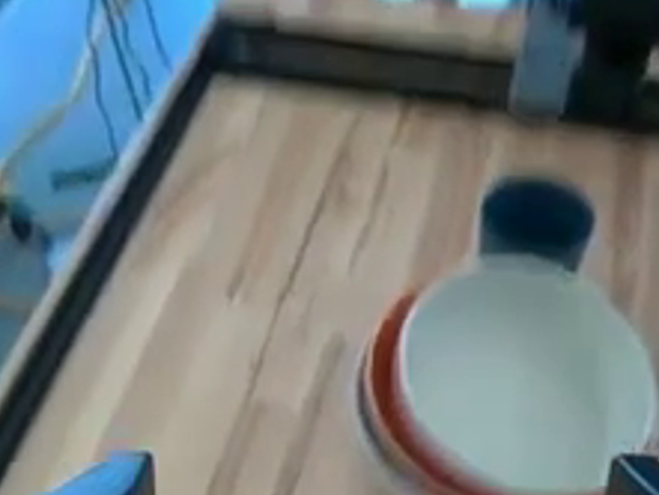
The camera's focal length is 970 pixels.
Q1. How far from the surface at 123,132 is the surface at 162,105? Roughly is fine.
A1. roughly 133 cm

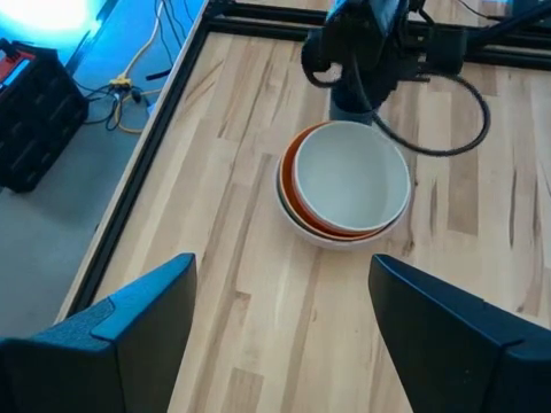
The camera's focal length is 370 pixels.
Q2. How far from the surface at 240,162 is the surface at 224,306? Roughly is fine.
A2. roughly 25 cm

